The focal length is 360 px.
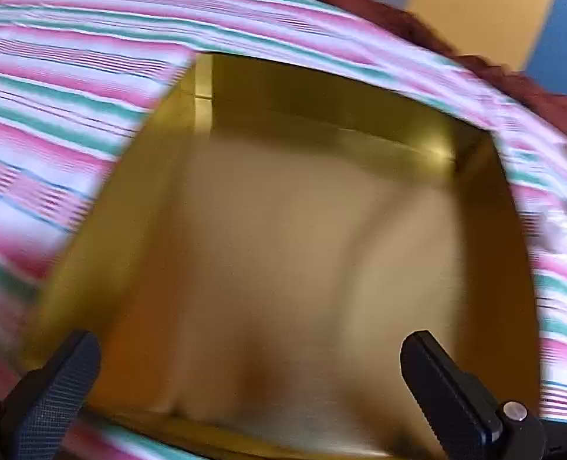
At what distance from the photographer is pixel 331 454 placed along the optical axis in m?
0.173

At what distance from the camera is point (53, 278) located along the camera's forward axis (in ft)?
0.458

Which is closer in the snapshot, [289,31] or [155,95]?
[155,95]

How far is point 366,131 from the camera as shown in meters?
0.313

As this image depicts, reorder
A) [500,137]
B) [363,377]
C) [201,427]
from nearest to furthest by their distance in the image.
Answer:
[201,427], [363,377], [500,137]

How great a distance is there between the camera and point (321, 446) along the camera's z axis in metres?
0.174

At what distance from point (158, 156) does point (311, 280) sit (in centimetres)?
13.5

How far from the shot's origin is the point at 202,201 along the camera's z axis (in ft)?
0.811

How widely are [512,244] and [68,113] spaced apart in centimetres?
38.2

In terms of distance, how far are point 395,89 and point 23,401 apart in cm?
40.6

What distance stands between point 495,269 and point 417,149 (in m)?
0.137

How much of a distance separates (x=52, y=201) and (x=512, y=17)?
1.081 m

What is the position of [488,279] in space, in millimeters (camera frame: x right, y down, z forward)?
(153, 37, 235)

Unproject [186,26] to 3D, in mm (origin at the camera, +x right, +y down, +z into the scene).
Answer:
(-114, -253, 382)

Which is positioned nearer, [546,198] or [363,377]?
[363,377]

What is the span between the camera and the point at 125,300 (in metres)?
0.199

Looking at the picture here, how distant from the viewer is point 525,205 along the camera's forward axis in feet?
1.042

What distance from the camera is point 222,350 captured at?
7.69 inches

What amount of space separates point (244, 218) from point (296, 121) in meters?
0.116

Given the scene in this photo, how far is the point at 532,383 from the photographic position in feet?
0.513

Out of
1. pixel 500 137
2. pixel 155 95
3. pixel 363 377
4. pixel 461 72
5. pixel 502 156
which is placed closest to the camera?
pixel 363 377

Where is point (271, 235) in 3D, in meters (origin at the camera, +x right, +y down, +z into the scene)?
(-0.008, 0.004, 0.242)

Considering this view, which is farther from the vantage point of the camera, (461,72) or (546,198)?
(461,72)
